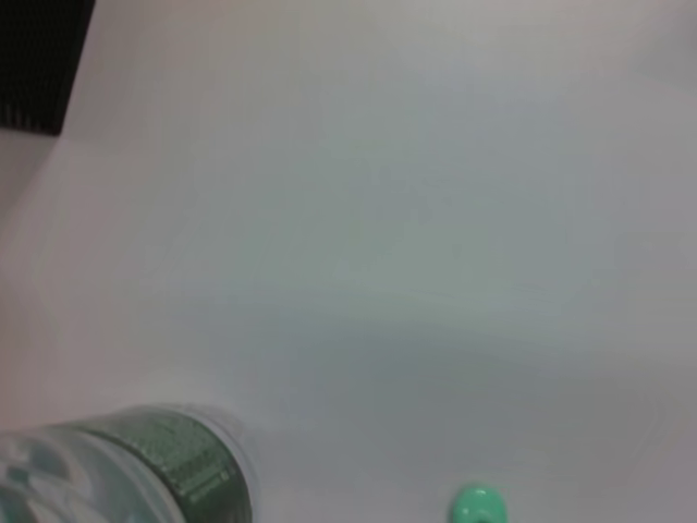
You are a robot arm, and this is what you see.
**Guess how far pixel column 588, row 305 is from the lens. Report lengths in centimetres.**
It's roughly 20.8 cm from the lens.

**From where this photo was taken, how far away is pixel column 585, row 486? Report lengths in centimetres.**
It's 20.1 cm away.

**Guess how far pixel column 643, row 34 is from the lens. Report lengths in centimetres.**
Approximately 21.8 cm.

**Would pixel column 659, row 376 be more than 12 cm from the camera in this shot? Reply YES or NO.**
YES.

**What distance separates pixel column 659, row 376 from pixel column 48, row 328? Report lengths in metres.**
roughly 0.193 m

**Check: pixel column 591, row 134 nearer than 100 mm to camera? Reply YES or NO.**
NO.

